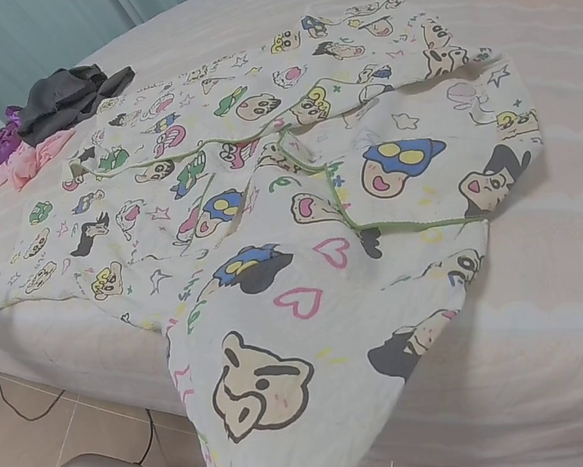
Measured from the camera, the point at x=102, y=155 is 45.5 centimeters away.
The segment joining the point at x=486, y=101 and the point at x=484, y=333 has a length of 19.6 centimeters.
The vector from the point at x=93, y=445 to the point at x=102, y=155 has a length of 66.9 centimeters.
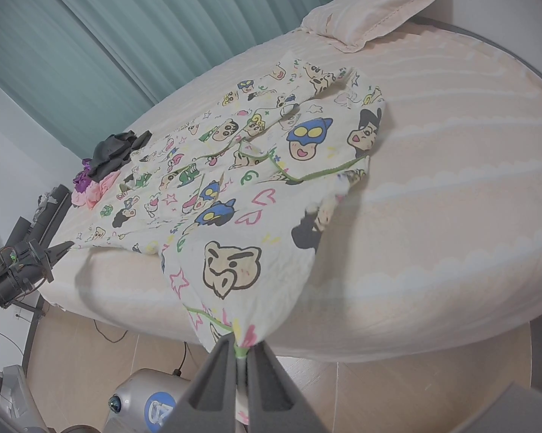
Measured from the camera, the point at x=217, y=189 is 24.7 centimeters away.
The segment joining the point at x=65, y=185 and the point at x=217, y=189 has a length of 288.4 centimeters.
The vector from the point at x=76, y=291 to the point at x=297, y=151 has a length of 51.1 centimeters.
